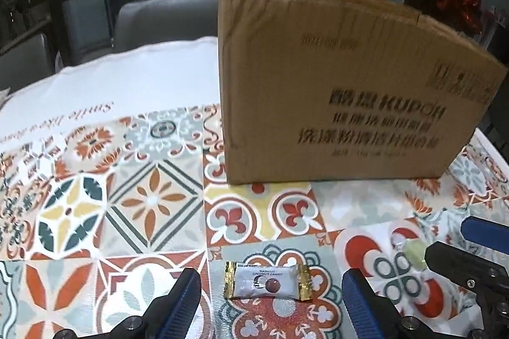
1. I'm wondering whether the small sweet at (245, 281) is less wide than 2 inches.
yes
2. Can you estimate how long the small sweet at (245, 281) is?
2.2 inches
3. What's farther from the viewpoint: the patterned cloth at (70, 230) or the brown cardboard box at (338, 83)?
the patterned cloth
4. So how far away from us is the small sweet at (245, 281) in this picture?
6.3 inches
